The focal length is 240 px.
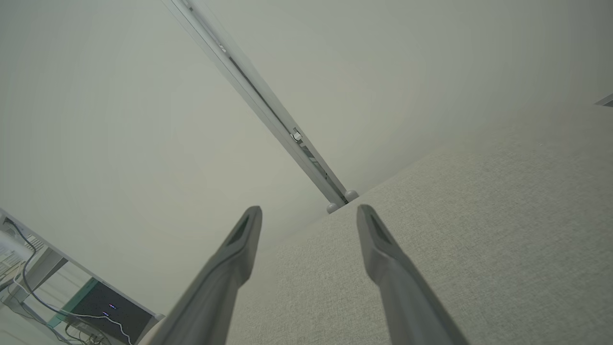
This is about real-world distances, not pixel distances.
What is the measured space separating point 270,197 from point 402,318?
2.357 ft

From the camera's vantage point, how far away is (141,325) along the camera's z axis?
1.743m

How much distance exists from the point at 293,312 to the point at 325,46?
0.581m

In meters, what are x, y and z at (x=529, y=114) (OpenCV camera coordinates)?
(0.327, -0.112, 0.330)

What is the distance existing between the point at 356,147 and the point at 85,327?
207.1cm

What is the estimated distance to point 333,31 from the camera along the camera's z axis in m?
0.556

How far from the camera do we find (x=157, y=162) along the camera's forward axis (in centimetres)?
72.1

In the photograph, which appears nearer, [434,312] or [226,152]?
[434,312]

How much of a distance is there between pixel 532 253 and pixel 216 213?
0.785m

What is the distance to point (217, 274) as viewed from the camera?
0.235 feet

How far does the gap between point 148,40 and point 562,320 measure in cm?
84.2

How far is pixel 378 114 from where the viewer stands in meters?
0.644

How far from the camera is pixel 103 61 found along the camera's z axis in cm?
59.3

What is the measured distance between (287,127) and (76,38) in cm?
57.8

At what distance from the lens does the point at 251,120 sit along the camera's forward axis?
0.658 meters

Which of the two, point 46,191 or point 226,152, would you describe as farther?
point 46,191

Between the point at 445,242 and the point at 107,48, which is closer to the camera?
the point at 445,242

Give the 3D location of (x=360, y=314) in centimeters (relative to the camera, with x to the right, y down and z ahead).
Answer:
(5.9, 13.0, 24.7)

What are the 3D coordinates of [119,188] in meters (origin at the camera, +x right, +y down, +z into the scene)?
(-0.611, -0.010, 0.765)

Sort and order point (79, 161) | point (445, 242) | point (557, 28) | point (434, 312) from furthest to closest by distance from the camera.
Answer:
point (79, 161), point (557, 28), point (445, 242), point (434, 312)

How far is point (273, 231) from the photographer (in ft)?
2.723

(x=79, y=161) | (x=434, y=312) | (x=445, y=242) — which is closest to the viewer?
(x=434, y=312)

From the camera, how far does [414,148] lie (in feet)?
2.249
